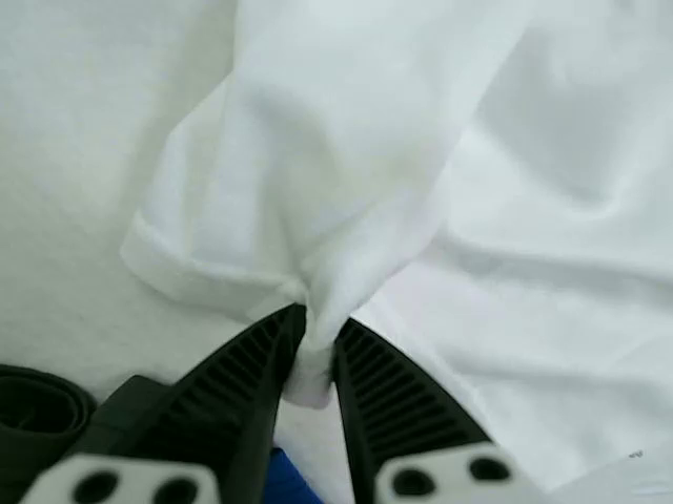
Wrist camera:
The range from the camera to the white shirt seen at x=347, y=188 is 6 inches.
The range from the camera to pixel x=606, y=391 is 7 inches.
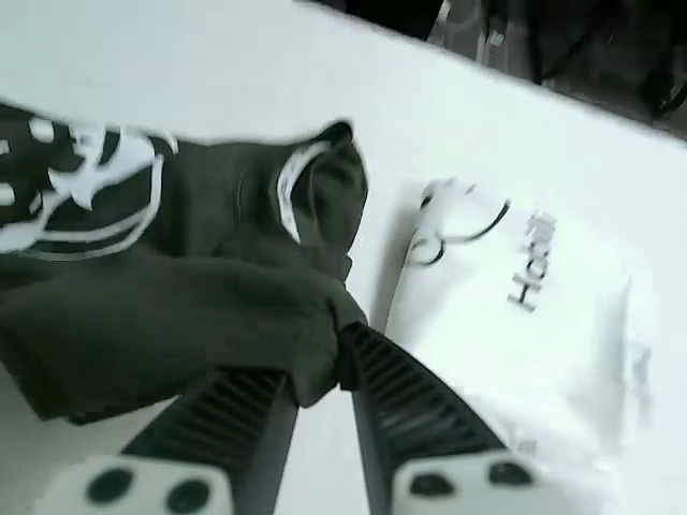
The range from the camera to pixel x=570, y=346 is 11 inches.
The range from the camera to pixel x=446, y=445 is 3 inches.
